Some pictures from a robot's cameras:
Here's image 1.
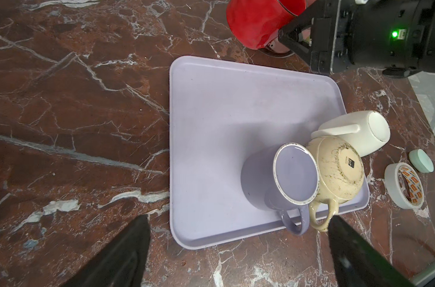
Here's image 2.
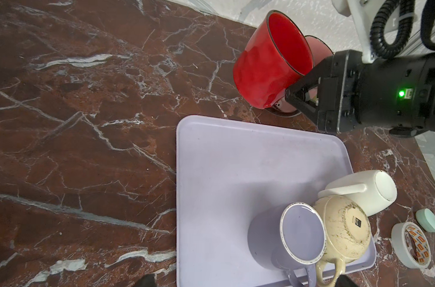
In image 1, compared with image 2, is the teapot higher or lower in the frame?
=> higher
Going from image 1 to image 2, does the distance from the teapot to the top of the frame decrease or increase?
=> increase
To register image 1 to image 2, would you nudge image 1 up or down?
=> down
